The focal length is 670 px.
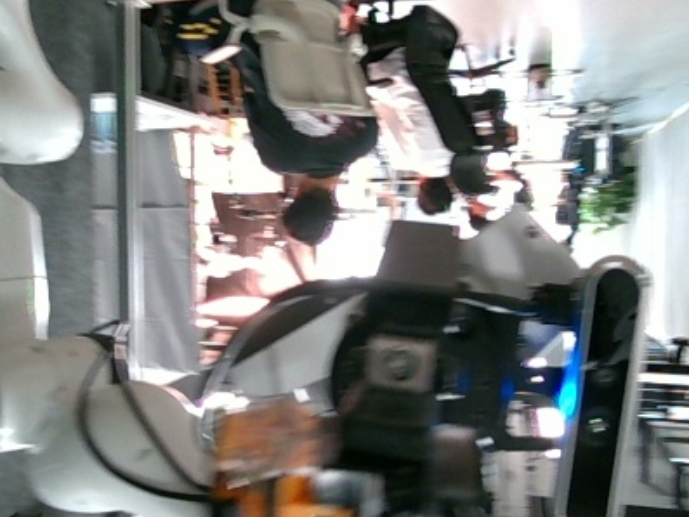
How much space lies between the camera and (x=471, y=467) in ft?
0.965

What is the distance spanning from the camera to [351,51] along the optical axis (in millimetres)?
2366

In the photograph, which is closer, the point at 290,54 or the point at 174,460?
the point at 174,460

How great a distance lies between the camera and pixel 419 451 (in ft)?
0.955

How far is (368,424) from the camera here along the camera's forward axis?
0.989 ft

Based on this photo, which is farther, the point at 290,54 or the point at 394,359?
the point at 290,54

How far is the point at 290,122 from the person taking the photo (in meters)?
2.173

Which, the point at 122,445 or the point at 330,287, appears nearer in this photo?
the point at 330,287

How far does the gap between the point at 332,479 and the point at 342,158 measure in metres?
2.015

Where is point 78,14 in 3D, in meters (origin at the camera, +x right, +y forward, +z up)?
(-0.552, 1.362, 0.507)

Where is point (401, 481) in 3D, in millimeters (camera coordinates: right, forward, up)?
(25, 293, -97)

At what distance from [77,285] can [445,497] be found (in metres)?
1.267

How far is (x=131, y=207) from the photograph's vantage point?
4.496 feet

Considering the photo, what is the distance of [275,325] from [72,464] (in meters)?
0.233

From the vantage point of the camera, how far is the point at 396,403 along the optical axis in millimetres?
307

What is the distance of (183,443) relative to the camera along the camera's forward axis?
19.89 inches

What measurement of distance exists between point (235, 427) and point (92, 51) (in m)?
1.318
